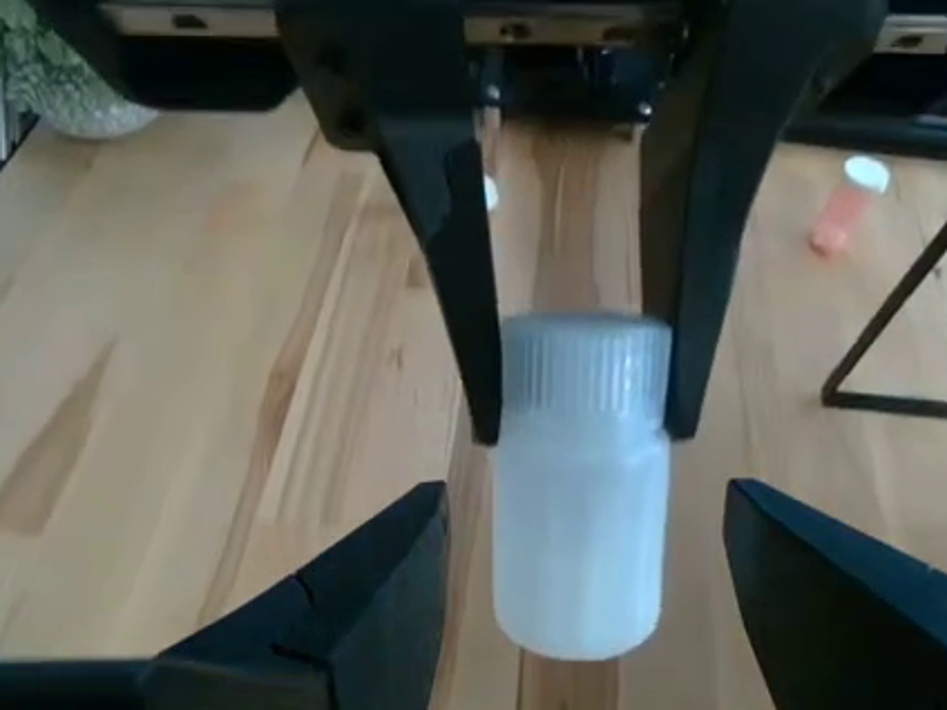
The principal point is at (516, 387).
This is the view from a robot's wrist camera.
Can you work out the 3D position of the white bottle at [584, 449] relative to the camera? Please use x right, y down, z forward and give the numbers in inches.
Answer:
(0.3, 0.4, 4.8)
